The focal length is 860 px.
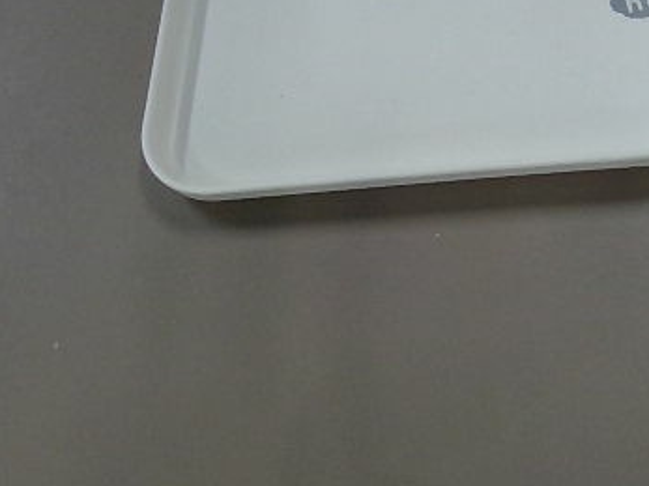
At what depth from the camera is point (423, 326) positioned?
0.305 metres

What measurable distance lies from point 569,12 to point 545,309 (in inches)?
5.02

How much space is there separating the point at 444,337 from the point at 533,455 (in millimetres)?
51

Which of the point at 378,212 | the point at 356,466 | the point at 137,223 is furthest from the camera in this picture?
the point at 137,223

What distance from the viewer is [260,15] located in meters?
0.387

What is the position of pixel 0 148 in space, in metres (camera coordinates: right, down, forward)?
(-0.143, -0.042, 0.395)

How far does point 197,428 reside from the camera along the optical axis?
0.311 metres

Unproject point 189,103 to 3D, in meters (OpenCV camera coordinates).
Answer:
(-0.057, -0.059, 0.376)

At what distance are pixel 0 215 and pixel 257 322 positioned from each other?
13.2 centimetres

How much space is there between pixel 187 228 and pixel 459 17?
0.141 m

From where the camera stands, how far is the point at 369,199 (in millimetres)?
334

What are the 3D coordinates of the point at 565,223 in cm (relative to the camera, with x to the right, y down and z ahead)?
(8.7, -0.7, 30.8)

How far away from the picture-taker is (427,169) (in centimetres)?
32.8

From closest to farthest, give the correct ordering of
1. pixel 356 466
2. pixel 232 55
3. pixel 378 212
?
pixel 356 466 → pixel 378 212 → pixel 232 55

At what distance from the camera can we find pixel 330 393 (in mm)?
304

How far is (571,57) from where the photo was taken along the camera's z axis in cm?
33.6

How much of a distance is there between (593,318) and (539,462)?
5.3 cm

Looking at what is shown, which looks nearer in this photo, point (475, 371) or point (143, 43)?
point (475, 371)

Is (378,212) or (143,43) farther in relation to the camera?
(143,43)

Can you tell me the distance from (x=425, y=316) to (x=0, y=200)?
196 millimetres

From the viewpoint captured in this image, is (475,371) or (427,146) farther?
(427,146)

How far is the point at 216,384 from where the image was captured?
0.317 meters

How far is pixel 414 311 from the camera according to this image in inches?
12.15
